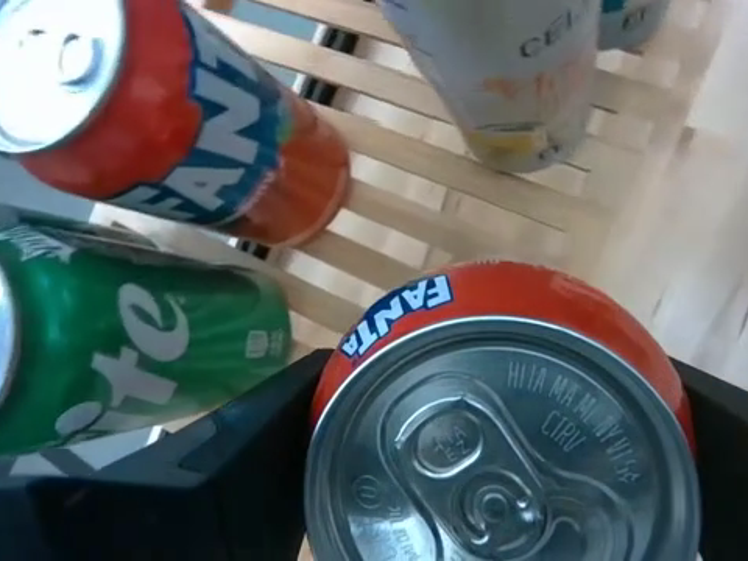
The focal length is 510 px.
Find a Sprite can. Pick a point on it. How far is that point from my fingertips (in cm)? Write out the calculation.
Where the fingertips would meet: at (489, 373), depth ≈ 11.0 cm
Sprite can: at (106, 335), depth ≈ 13.5 cm
Ahead = object depth - fingertip depth = 13.5 - 11.0 = 2.5 cm
Right of the fingertips ≈ -10.1 cm
Down from the fingertips ≈ -0.5 cm
Straight-line distance = sqrt(ahead^2 + right^2 + down^2) = sqrt(2.5^2 + (-10.1)^2 + (-0.5)^2) = 10.4 cm
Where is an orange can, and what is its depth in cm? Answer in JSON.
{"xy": [502, 444], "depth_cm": 7.5}
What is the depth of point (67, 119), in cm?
12.3
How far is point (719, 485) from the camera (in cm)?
7.9
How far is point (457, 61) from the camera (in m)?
0.123
